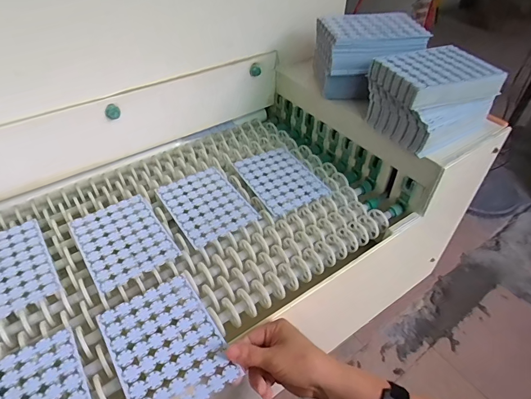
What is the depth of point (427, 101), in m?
0.524
